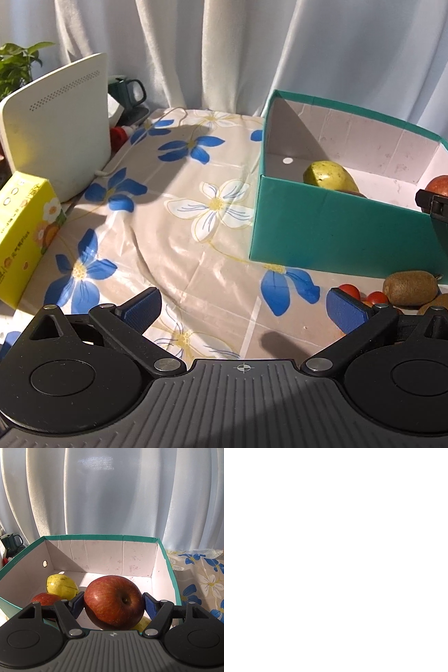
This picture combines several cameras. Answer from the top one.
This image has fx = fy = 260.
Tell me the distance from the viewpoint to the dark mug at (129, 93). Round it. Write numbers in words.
Eighteen inches
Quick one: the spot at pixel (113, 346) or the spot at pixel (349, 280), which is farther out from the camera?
The spot at pixel (349, 280)
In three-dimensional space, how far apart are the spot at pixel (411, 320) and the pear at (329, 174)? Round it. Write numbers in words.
Nine inches
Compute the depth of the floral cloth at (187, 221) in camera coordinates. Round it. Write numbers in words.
Twelve inches
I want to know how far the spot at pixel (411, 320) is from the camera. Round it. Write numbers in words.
Three inches
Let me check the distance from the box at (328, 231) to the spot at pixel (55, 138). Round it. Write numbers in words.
Thirteen inches
